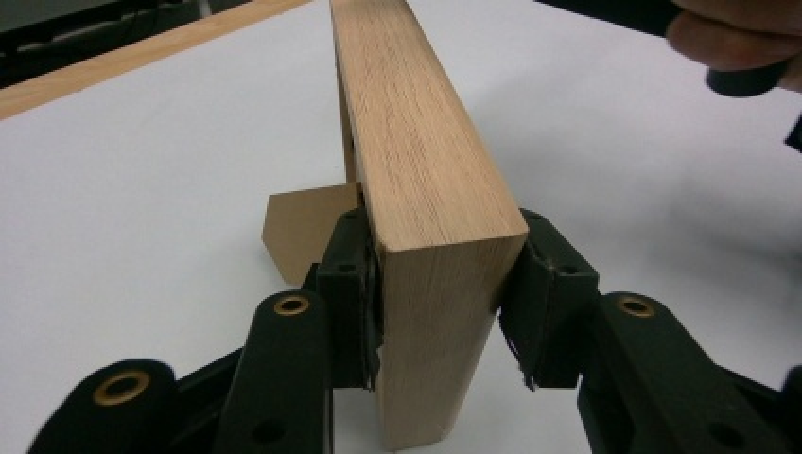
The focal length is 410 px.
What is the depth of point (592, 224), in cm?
23.8
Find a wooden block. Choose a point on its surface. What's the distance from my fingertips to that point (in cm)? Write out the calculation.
Where the fingertips would meet: pixel (437, 234), depth ~ 11.2 cm
Wooden block: pixel (417, 142), depth ~ 7.7 cm
Forward = object depth - fingertip depth = 7.7 - 11.2 = -3.5 cm
Right of the fingertips ~ -0.7 cm
Down from the fingertips ~ -1.8 cm
Total distance = sqrt(forward**2 + right**2 + down**2) = sqrt((-3.5)**2 + (-0.7)**2 + (-1.8)**2) = 4.0 cm
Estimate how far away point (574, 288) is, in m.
0.062
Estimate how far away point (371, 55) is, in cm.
9.7
